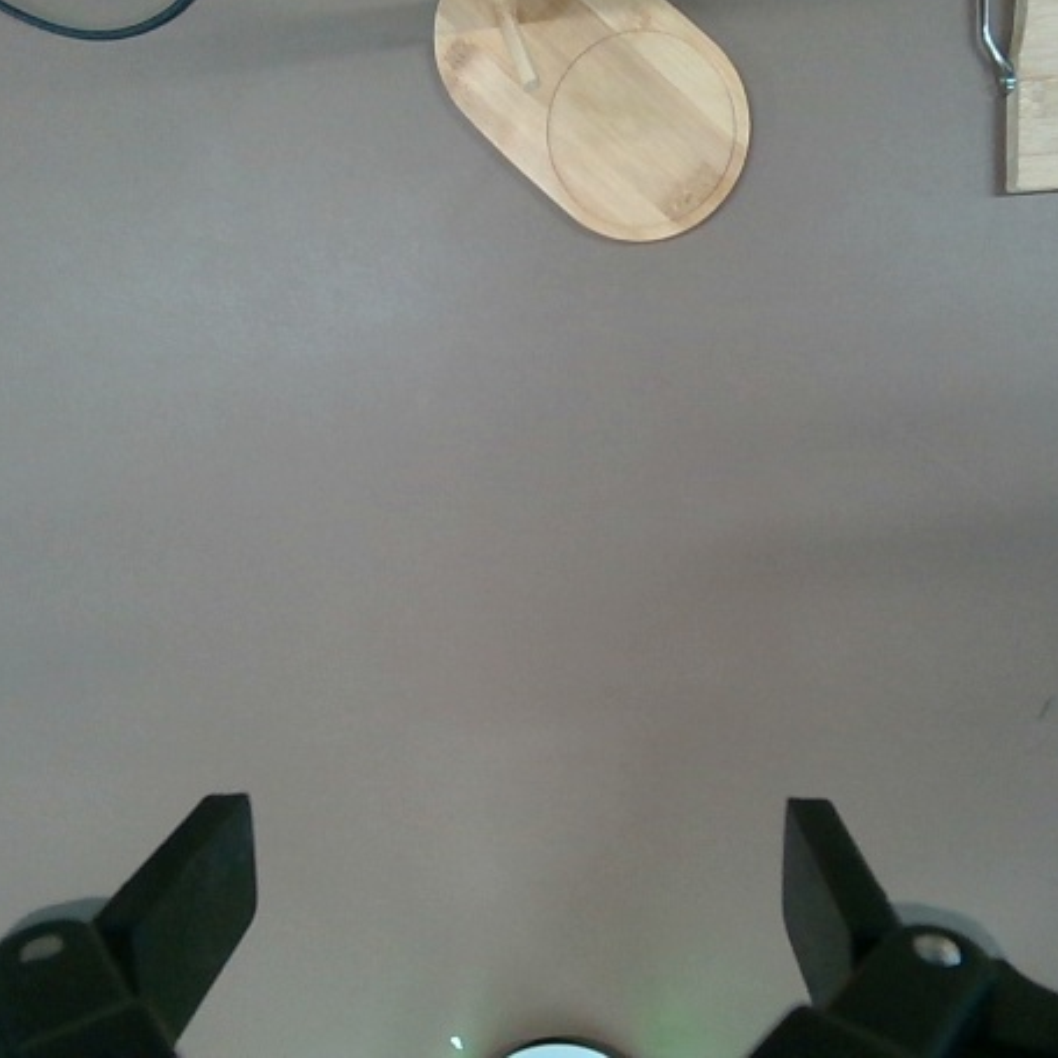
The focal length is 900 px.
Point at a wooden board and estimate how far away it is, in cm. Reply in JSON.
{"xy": [631, 129], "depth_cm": 57.1}
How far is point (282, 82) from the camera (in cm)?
57.7
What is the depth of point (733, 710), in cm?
65.3
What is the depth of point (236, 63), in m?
0.576
